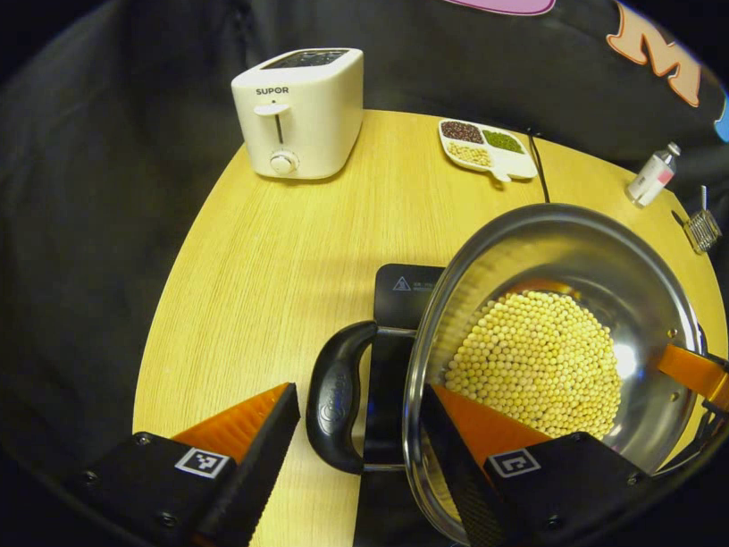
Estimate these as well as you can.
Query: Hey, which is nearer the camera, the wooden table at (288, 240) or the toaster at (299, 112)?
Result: The toaster.
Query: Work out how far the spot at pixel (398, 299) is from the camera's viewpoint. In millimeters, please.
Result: 216mm.
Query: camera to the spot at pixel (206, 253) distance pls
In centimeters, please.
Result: 28.5cm.
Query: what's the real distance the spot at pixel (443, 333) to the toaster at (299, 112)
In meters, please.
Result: 0.261m.
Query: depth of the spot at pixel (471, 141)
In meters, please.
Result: 0.395m.
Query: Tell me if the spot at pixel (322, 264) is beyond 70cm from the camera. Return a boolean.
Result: False
